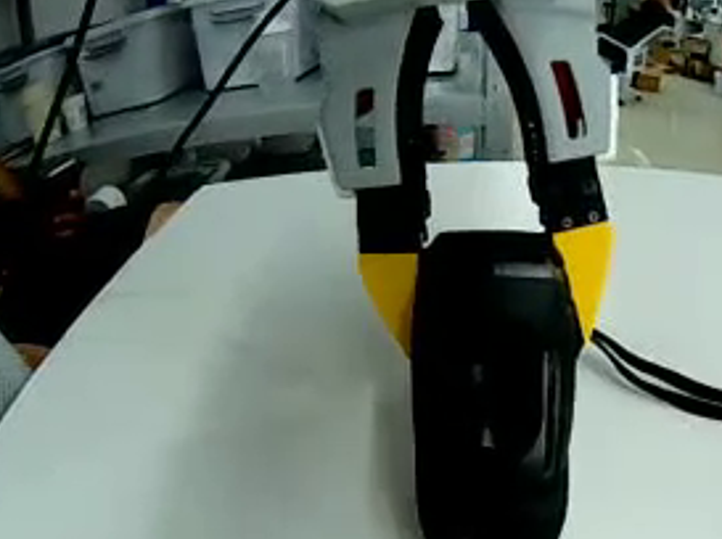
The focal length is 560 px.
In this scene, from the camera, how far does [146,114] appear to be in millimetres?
1176

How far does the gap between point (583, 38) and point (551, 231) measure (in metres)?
0.07

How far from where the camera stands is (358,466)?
0.650ft

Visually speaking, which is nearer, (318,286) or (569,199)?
(569,199)

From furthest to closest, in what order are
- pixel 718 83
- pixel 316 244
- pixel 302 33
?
pixel 718 83
pixel 302 33
pixel 316 244

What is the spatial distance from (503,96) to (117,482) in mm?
827

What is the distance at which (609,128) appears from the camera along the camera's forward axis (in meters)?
0.17

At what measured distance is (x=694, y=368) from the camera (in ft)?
0.71

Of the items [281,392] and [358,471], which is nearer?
[358,471]

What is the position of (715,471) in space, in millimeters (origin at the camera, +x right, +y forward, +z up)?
(129, 166, -72)

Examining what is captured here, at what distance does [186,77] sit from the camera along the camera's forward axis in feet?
4.38

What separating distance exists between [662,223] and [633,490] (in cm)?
24.8

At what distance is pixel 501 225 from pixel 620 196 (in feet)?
0.38

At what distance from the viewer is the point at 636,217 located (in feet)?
1.19

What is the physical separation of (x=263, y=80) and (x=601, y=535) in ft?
3.77

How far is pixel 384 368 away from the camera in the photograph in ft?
0.81

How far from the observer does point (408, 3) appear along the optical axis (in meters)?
0.16

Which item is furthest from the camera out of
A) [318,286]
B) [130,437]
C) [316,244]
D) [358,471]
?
[316,244]

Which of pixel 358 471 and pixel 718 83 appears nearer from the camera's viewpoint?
pixel 358 471

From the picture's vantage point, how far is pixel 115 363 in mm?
283

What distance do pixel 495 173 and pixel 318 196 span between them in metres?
0.15

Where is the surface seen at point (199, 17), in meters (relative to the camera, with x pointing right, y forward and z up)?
(-0.386, 1.138, 0.571)

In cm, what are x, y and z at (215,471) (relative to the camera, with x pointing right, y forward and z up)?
(-6.0, 20.5, -7.5)
